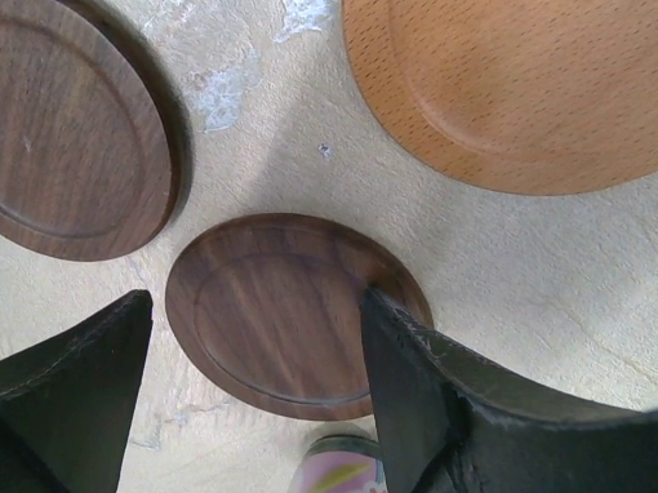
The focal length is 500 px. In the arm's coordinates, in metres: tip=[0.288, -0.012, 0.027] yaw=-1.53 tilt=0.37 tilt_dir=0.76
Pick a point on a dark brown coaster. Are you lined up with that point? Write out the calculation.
Dark brown coaster: at (265, 291)
Where the gripper would land: (266, 279)
Gap right in the image ≈ 0.000 m
Gap up in the image ≈ -0.005 m
Image right, in the arm's axes = (cos(yaw), sin(yaw)) = (cos(-1.53), sin(-1.53)) = (0.041, -0.999)
Image up, in the arm's axes = (-sin(yaw), cos(yaw)) = (0.999, 0.041)
Move = gap right × image right + gap up × image up = 0.000 × (0.041, -0.999) + (-0.005) × (0.999, 0.041) = (-0.005, 0.000) m
Target = tip + move = (0.288, -0.012) + (-0.005, 0.000) = (0.283, -0.012) m
Distance to move = √((-0.005)² + 0.000²) = 0.005 m
Lined up (within 0.02 m)? 0.005 < 0.02, so yes
